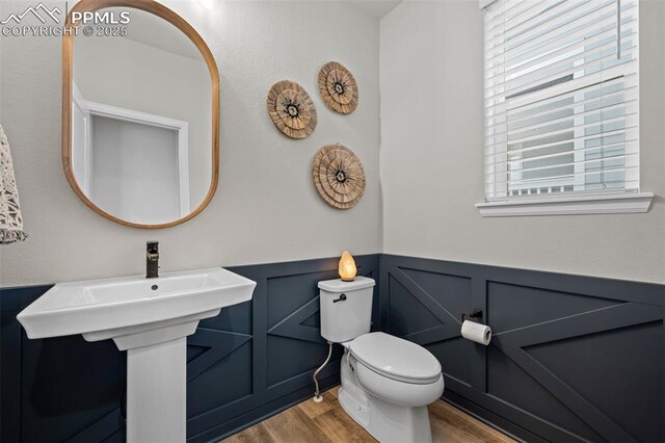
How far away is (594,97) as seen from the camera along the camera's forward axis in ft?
4.26

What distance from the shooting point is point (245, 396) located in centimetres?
160

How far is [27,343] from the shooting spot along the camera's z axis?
1.12 metres

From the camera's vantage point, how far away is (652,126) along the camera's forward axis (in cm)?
115

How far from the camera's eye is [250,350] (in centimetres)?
162

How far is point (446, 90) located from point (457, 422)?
6.42 ft

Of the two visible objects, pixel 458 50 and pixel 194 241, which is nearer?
pixel 194 241

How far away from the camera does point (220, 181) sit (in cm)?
155

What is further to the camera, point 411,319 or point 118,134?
point 411,319

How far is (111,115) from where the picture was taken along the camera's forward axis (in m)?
1.30

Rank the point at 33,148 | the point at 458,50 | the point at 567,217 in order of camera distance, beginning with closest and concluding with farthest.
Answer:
the point at 33,148 < the point at 567,217 < the point at 458,50

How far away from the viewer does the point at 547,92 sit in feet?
4.77

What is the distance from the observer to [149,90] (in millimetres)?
1386

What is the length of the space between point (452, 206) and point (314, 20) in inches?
60.2

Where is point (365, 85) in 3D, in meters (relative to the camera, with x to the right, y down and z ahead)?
(0.25, -1.03, 2.20)

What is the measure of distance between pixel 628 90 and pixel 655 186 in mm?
413

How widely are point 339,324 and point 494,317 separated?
87cm

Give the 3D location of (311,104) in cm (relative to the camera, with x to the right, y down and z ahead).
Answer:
(-14, -76, 188)

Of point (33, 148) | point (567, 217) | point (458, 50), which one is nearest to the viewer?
point (33, 148)

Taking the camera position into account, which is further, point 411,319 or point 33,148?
point 411,319

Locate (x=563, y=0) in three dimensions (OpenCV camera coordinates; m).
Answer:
(1.10, -1.05, 1.38)

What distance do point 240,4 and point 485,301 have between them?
84.8 inches

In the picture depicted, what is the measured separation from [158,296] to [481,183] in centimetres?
166
